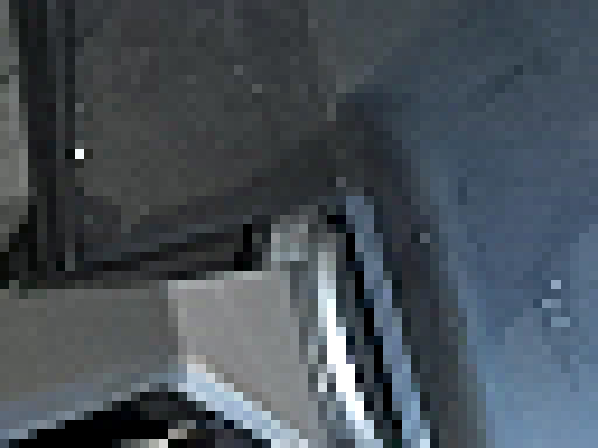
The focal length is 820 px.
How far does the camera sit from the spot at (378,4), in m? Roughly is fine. 0.44
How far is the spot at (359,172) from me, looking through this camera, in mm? 427
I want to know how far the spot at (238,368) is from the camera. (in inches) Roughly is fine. 11
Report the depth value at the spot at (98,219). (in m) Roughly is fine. 0.49
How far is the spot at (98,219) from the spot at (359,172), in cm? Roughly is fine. 17
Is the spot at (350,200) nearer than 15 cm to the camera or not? No.
